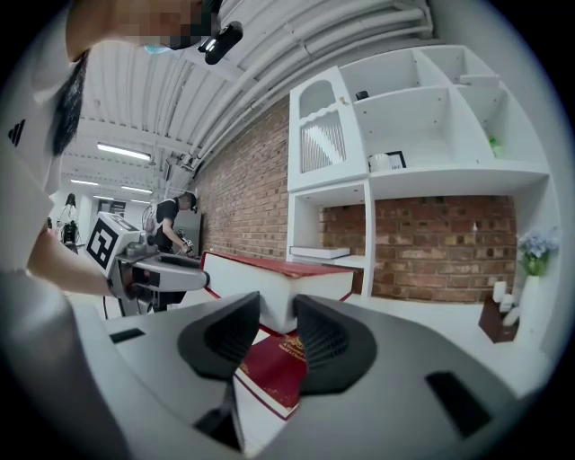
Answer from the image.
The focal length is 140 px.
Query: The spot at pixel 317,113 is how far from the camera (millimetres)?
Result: 450 mm
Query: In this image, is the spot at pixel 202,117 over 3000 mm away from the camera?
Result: no
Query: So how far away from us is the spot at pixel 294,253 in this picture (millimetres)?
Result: 472 mm
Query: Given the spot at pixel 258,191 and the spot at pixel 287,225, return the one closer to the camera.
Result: the spot at pixel 287,225
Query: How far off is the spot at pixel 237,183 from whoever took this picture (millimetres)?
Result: 1416 mm
